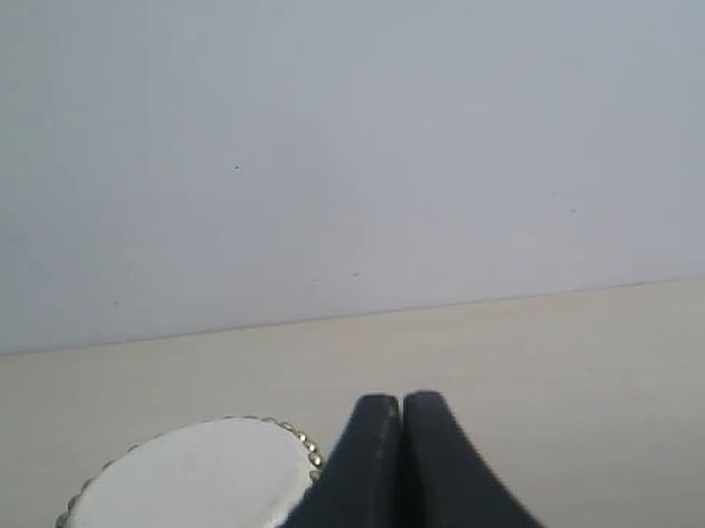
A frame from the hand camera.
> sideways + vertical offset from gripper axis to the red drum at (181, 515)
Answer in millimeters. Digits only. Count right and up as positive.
-84, -136
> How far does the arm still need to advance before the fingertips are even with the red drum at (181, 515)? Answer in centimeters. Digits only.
14.8
